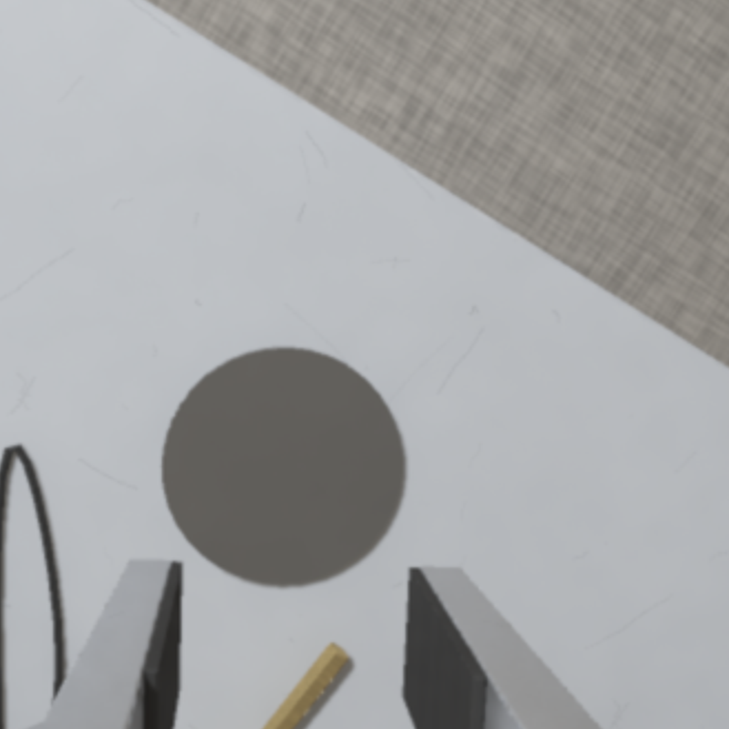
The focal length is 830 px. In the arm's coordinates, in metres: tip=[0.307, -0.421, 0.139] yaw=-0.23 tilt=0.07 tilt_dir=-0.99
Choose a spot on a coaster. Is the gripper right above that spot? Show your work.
Coaster: pixel (282, 464)
Going straight down, the gripper lands at: (246, 425)
Gap right in the image ≈ 0.013 m
Gap up in the image ≈ -0.013 m
Image right, in the arm's axes = (cos(yaw), sin(yaw)) = (cos(-0.23), sin(-0.23)) = (0.974, -0.228)
Image up, in the arm's axes = (-sin(yaw), cos(yaw)) = (0.228, 0.974)
Move = gap right × image right + gap up × image up = 0.013 × (0.974, -0.228) + (-0.013) × (0.228, 0.974) = (0.010, -0.016) m
New position = tip + move = (0.307, -0.421) + (0.010, -0.016) = (0.317, -0.437) m
Length of the move = √(0.010² + (-0.016)²) = 0.019 m
Lined up (within 0.02 m)? 0.019 < 0.02, so yes
